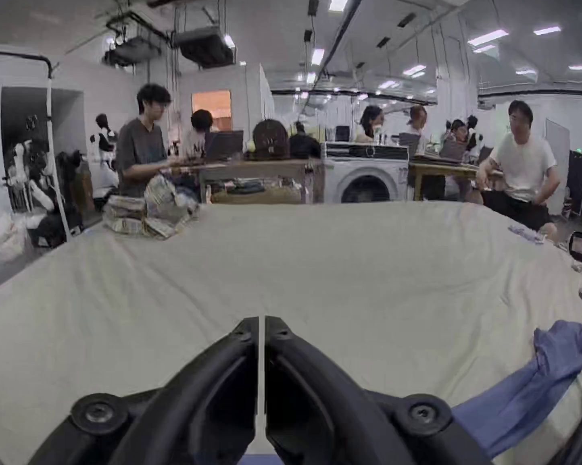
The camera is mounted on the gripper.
Give the depth of point (211, 229) relative to the camera. In m, please. Answer in JSON. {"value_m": 0.71}
How far back from the lens is point (438, 103) in m? Answer in JSON. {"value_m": 5.06}
depth of point (151, 94)
In m, please. Answer in JSON. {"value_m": 1.15}
Taking depth into account, what's the distance between point (211, 229) and point (256, 147) in m? Answer in JSON. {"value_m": 0.77}
Could you estimate how far point (347, 57) is from the camera in m? Answer in JSON. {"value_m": 6.03}
Estimate the distance between the camera and point (320, 291). In m, please. Answer in JSON. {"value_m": 0.43}
Is point (256, 147) at less than 1 m from the camera? Answer in JSON. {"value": false}
What's the z-distance of point (96, 72) from the camera in m? Answer in JSON. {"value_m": 2.69}
